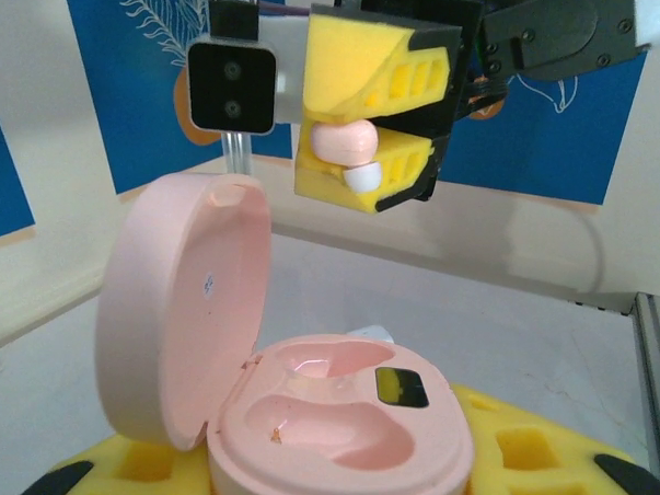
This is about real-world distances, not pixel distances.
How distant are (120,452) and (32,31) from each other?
640 mm

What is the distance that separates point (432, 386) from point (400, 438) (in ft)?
0.06

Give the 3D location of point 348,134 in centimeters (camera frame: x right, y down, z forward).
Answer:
(0.6, -3.4, 12.8)

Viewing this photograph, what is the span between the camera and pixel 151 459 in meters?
0.07

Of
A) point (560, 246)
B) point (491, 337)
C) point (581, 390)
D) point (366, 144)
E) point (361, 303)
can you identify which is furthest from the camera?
point (560, 246)

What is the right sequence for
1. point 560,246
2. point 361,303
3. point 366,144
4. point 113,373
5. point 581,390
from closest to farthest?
point 113,373 → point 366,144 → point 581,390 → point 361,303 → point 560,246

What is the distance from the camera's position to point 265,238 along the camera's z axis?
0.317 feet

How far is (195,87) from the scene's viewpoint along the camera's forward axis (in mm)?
205

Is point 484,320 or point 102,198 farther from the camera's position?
point 102,198

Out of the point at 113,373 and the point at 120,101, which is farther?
the point at 120,101

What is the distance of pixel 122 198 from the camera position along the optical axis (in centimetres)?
68.4

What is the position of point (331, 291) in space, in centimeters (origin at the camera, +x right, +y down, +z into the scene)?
(0.2, 6.7, 64.7)

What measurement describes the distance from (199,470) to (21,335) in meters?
0.66

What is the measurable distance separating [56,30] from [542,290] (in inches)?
31.42

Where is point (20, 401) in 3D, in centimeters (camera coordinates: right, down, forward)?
(-33.3, 16.5, 46.1)

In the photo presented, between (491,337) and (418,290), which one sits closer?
(491,337)

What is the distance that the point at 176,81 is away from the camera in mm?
732

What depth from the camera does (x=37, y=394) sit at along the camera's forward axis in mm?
470

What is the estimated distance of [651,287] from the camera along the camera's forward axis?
62.6 cm

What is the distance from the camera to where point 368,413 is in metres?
0.07

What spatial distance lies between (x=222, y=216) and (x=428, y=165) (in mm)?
125

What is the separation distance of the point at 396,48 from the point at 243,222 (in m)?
0.08

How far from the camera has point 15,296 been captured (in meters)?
0.57
